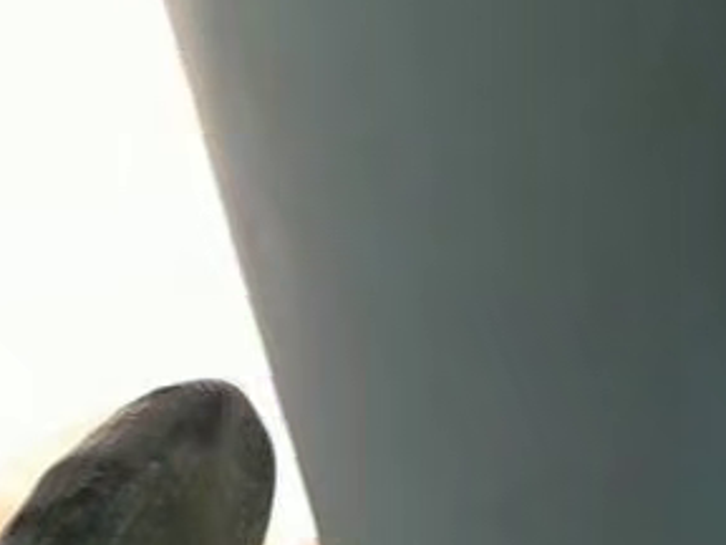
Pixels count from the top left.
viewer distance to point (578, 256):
2.5 inches.
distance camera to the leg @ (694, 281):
2.4 inches.
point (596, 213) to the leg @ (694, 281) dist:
0.3 inches.
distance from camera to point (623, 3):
2.4 inches.
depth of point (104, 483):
2.8 inches.
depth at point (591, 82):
2.4 inches.
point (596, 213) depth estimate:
2.5 inches.
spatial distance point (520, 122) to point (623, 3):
0.4 inches.
